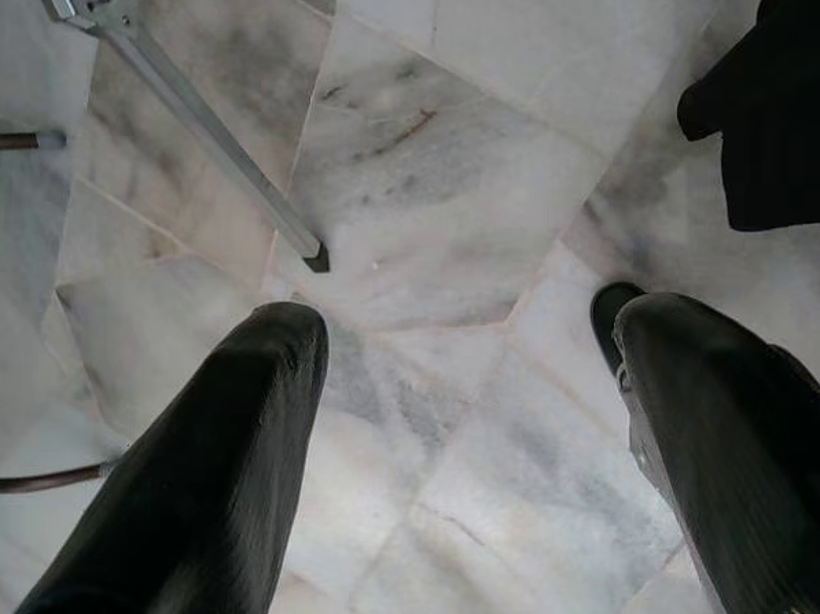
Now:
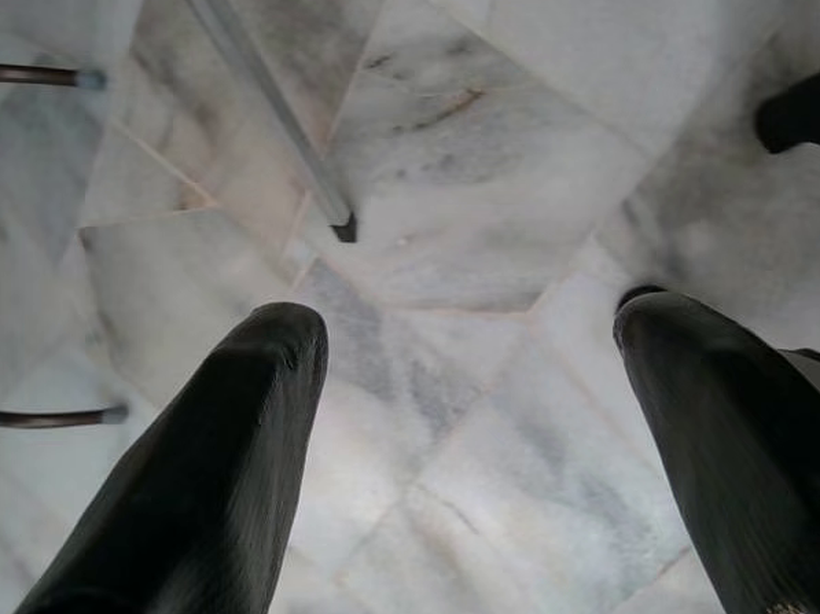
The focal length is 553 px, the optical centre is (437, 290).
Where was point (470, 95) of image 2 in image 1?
[424, 116]
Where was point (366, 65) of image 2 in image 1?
[319, 97]
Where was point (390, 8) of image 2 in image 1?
[337, 40]
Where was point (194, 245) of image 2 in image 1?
[171, 291]
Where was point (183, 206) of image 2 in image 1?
[156, 254]
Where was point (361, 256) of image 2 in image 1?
[337, 284]
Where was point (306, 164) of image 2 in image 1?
[269, 203]
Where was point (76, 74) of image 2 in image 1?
[36, 136]
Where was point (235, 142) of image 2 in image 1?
[200, 186]
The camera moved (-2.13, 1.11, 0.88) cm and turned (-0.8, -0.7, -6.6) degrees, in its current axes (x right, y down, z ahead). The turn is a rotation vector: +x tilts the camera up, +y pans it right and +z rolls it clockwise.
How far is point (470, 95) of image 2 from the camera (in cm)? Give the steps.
In image 1: (424, 116)
Lens distortion: small
Without the rotation = (424, 116) rotated by (0.8, 0.7, 6.6) degrees = (451, 108)
Shift in x = 451 − 470 = -19 px
Pixels from centre = 451 − 437 = 14 px
Depth = (focal length × move right − pixels from centre × move ahead) ÷ shift = (553 × (-2.13) − 14 × 0.88) ÷ (-19) = (-1177.89 − 12.32) ÷ (-19) = -1190.21 ÷ (-19) = 62.6 cm
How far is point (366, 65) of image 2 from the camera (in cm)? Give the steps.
In image 1: (319, 97)
Lens distortion: small
Without the rotation = (319, 97) rotated by (0.8, 0.7, 6.6) degrees = (349, 77)
Shift in x = 349 − 366 = -17 px
Pixels from centre = 349 − 437 = -88 px
Depth = (focal length × move right − pixels from centre × move ahead) ÷ shift = (553 × (-2.13) − (-88) × 0.88) ÷ (-17) = (-1177.89 − (-77.44)) ÷ (-17) = -1100.45 ÷ (-17) = 64.7 cm
